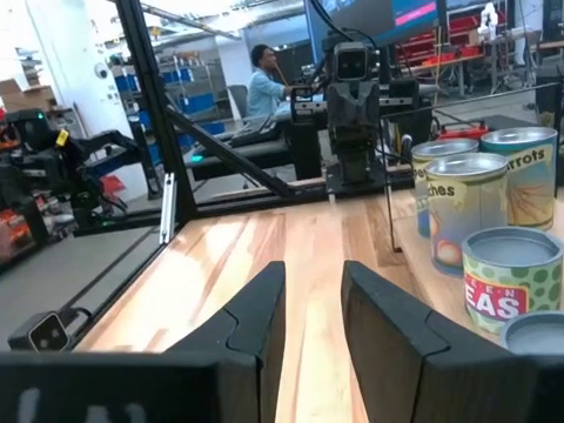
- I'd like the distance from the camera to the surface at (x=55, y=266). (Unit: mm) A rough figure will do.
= 3111
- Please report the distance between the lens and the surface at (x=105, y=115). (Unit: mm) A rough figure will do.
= 4265
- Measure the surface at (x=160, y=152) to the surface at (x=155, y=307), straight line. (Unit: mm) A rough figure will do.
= 392
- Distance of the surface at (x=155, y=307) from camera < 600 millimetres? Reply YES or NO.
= YES.
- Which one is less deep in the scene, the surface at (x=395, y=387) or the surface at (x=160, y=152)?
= surface at (x=395, y=387)
